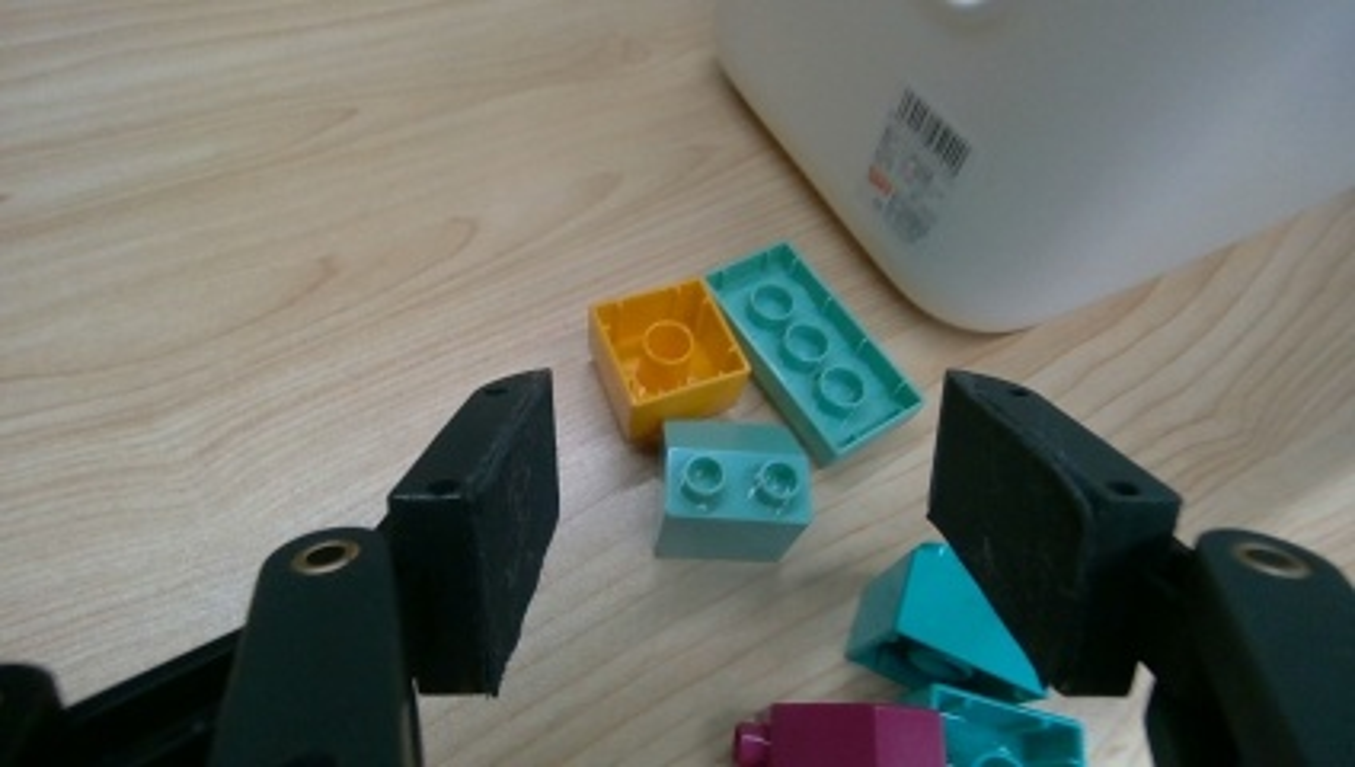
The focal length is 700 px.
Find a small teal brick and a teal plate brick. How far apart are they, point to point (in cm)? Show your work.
Small teal brick: at (736, 464), depth ≈ 15.2 cm
Teal plate brick: at (998, 733), depth ≈ 14.1 cm
Difference across the image ≈ 7.6 cm
Depth difference = 15.2 - 14.1 = 1.1 cm
Straight-line distance = √(difference across the image² + depth difference²) = √(7.6² + 1.1²) = 7.7 cm
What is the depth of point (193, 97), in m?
0.23
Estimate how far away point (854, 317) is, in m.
0.20
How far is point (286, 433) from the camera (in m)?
0.17
